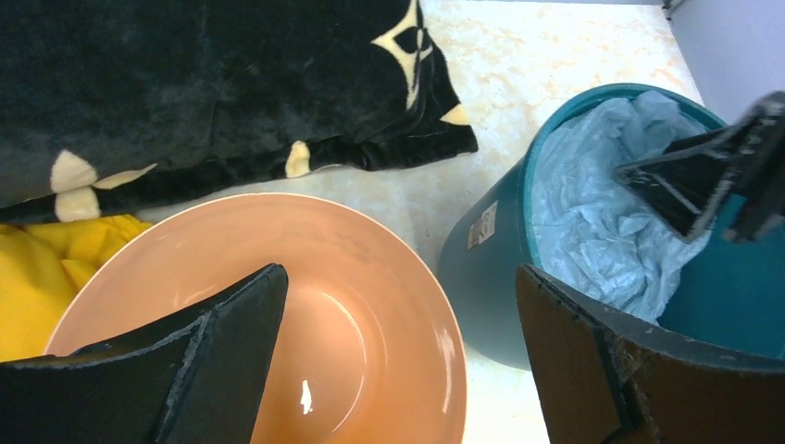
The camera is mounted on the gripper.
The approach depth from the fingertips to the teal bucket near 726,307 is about 3.2 inches.
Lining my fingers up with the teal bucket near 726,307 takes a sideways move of 11.0 inches right.
